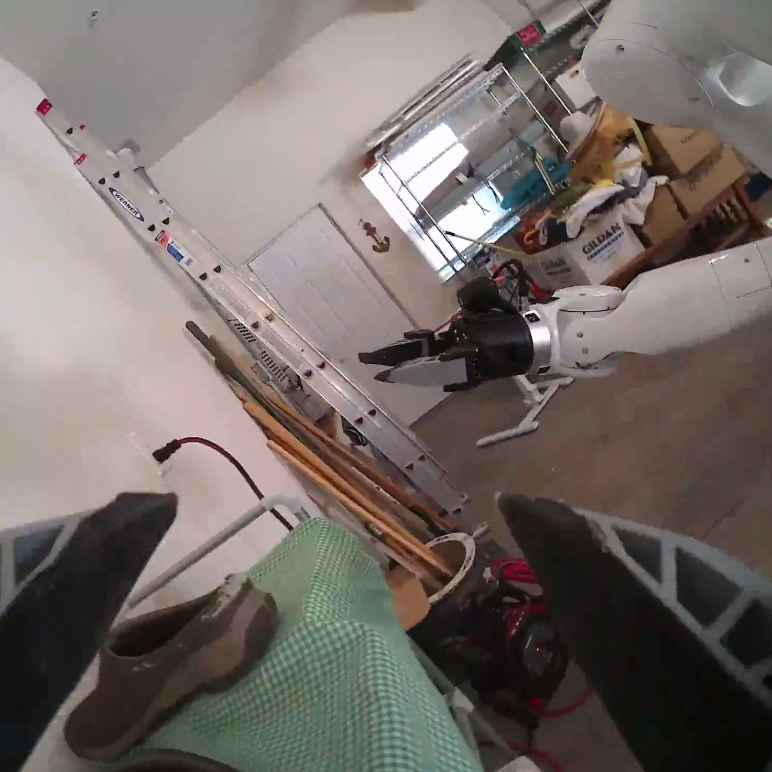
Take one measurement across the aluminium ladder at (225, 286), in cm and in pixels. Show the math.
Physical size ≈ 268.9 cm
Edge pixels: (40, 103), (461, 520)
Size in the image = √((461 − 40)² + (520 − 103)²) = 593 px
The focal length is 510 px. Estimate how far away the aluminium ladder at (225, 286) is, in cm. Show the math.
Distance = focal length × physical size ÷ size in the image = 510 × 268.9 ÷ 593 = 231.3 cm
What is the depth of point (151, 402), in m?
1.197
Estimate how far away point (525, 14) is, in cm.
377.7
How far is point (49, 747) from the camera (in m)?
0.423
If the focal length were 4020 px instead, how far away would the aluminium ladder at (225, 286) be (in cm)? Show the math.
Distance = focal length × physical size ÷ size in the image = 4020 × 268.9 ÷ 593 = 1822.9 cm
